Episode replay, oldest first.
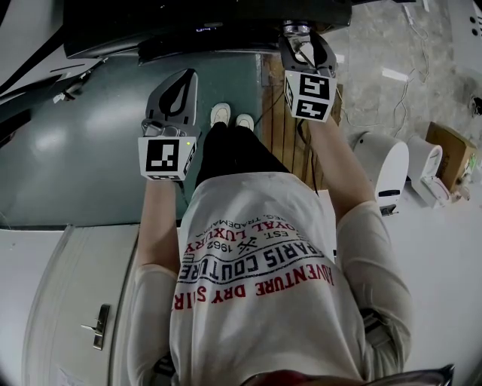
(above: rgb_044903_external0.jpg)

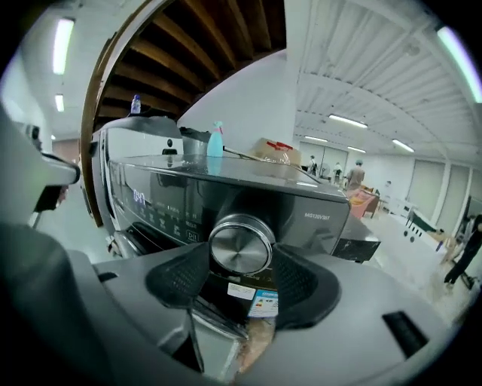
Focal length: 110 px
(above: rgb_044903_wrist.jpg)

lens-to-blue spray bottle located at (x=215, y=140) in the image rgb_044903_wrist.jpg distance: 53.2 centimeters
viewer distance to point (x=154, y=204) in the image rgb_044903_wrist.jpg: 13.7 centimeters
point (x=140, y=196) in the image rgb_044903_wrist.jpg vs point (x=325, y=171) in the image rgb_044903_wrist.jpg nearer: point (x=140, y=196) in the image rgb_044903_wrist.jpg
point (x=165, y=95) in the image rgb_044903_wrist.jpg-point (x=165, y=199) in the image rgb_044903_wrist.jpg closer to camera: point (x=165, y=199) in the image rgb_044903_wrist.jpg
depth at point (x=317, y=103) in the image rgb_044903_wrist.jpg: 229.5 centimeters
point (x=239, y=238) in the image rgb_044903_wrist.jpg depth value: 9.2 centimeters
